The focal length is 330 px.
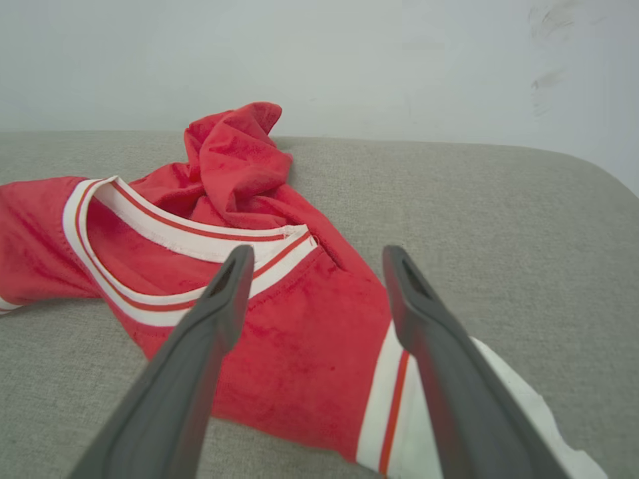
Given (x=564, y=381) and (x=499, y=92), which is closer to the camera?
(x=564, y=381)

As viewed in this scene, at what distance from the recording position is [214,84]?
1.796 ft

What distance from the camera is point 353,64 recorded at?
1.669ft

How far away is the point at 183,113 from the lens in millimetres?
587

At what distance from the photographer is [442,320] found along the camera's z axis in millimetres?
79

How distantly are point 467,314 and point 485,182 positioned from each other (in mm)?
167

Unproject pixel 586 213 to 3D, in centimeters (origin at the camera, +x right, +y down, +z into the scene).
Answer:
(23.9, -2.3, 28.7)

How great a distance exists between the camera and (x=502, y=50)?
0.477m

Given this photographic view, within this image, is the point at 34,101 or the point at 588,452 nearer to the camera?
the point at 588,452

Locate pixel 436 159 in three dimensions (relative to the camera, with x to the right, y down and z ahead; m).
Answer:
(0.128, -0.087, 0.354)

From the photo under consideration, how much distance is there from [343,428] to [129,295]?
0.421 feet

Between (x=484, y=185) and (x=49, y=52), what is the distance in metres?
0.714

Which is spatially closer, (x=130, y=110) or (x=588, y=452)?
(x=588, y=452)

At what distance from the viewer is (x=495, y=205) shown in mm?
289

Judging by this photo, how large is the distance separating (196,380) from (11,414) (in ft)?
0.577

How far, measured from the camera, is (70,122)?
0.616 meters

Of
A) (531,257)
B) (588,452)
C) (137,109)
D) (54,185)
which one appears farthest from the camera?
(137,109)

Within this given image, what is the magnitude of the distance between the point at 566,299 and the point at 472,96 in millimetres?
422

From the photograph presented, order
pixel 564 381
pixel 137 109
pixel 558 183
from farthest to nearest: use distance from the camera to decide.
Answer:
pixel 137 109, pixel 558 183, pixel 564 381

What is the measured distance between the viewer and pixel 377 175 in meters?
0.321

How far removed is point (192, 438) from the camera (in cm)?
6.2

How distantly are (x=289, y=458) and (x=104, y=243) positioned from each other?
0.552 feet

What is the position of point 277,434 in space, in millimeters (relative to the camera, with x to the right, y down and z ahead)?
(-19, 88, 146)
